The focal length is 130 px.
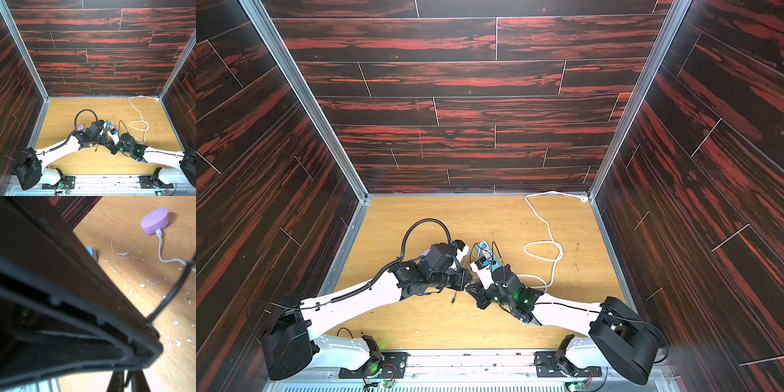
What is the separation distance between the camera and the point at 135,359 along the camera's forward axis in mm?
67

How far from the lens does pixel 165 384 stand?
15.7 centimetres

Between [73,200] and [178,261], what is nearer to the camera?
[178,261]

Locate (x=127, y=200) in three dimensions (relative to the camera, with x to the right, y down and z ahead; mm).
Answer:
(93, -276, 395)

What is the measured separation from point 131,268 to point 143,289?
57mm

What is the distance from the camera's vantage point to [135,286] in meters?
0.243

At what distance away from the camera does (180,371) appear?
0.151m

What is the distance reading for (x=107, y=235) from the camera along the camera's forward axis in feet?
1.231

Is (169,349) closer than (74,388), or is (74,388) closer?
(169,349)

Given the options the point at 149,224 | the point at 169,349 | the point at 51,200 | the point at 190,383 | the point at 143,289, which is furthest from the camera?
the point at 51,200

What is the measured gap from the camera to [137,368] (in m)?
0.070

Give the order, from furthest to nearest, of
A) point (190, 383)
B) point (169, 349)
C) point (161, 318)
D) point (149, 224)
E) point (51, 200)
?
point (51, 200), point (149, 224), point (161, 318), point (169, 349), point (190, 383)

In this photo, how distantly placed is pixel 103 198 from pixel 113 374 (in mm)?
577

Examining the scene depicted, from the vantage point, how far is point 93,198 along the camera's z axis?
58.5cm

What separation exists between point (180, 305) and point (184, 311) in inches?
0.40

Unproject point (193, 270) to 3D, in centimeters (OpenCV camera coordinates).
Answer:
(15.1, -3.5, 18.4)

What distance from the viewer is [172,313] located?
0.597ft

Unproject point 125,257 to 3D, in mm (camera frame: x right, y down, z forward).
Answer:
(64, -77, 291)

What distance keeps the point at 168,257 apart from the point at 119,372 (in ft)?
0.693

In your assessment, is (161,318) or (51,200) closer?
(161,318)

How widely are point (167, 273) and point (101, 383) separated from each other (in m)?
0.197

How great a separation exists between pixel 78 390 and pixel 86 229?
0.426 meters

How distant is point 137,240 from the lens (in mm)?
291
